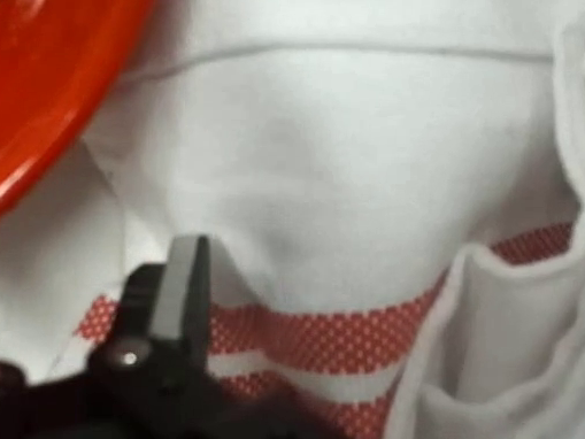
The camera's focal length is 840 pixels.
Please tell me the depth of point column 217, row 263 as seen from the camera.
6.2 in.
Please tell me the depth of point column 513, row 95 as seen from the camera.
5.7 in.
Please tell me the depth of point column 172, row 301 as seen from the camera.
5.2 in.
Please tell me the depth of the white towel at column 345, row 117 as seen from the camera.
5.6 in.
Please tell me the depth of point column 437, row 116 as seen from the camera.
5.7 in.
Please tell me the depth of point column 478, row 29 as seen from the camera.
5.7 in.
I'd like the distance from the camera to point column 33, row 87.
6.0 in.
